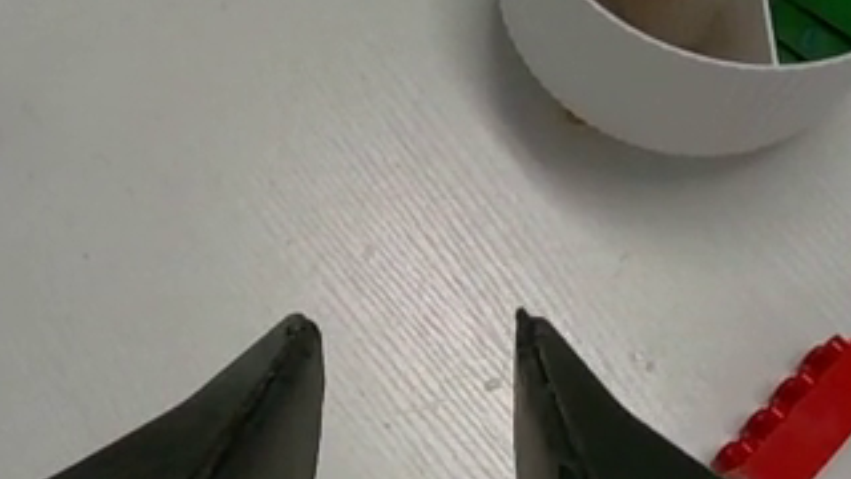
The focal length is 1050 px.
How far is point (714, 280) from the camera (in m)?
0.382
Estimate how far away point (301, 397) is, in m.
0.133
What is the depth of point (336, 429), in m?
0.356
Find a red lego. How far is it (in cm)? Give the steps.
Location: (847, 376)
Edge pixels: (777, 390), (838, 446)
Apparent size = sqrt((838 - 777)**2 + (446 - 390)**2) = 83 px
Physical size ~ 2.7 cm
Depth = focal length * physical size / apparent size = 1050 * 2.7 / 83 = 34.2 cm
